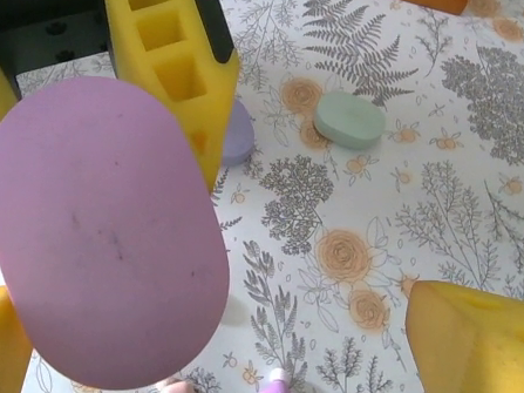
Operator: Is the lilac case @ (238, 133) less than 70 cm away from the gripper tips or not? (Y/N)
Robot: Y.
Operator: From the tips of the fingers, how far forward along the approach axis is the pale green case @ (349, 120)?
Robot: 28.0 cm.
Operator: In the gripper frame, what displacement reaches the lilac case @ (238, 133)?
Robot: 1.9 cm right; 8.7 cm down; 26.8 cm forward.
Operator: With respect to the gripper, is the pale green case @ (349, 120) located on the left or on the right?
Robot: Right.
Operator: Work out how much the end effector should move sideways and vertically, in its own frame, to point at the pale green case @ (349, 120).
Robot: 11.2 cm right; 8.1 cm down.
